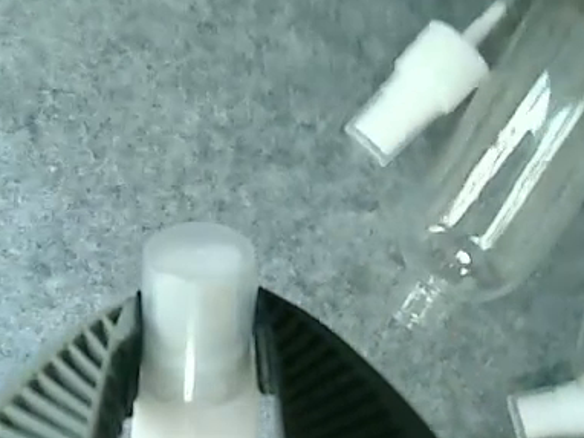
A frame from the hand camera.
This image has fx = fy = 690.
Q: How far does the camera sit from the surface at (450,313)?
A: 9.5 in.
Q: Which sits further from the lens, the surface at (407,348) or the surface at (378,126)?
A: The surface at (407,348).
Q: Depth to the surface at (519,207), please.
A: 9.2 in.
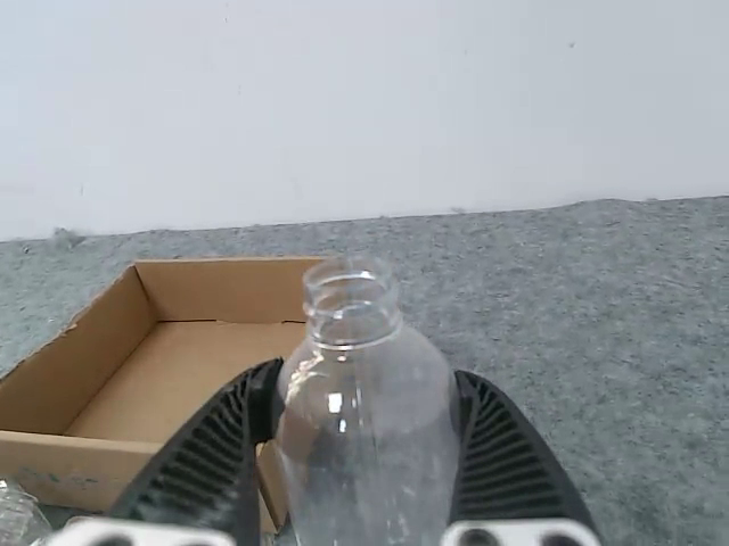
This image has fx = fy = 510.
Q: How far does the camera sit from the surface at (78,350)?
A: 13.0 in.
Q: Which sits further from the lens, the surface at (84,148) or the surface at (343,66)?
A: The surface at (84,148).
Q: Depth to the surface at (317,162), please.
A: 20.0 in.
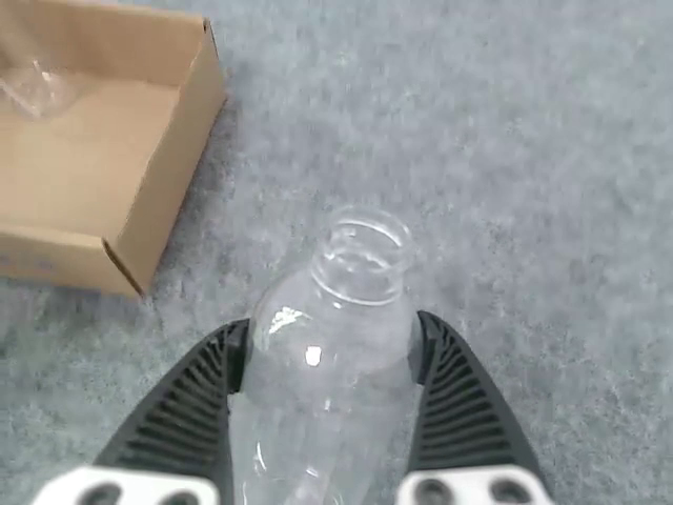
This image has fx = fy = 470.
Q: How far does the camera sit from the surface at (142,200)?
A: 9.4 in.
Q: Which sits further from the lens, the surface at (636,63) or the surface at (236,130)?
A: The surface at (636,63).
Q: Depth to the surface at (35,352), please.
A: 9.7 in.
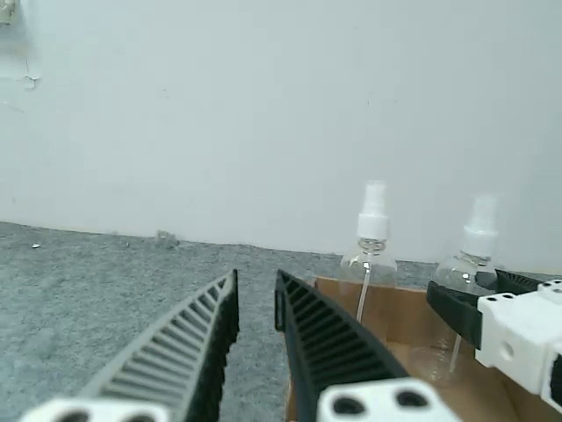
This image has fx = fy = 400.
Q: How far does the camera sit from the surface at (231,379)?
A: 11.9 in.
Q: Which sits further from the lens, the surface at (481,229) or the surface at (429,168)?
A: The surface at (429,168).
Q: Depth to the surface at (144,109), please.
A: 18.1 in.
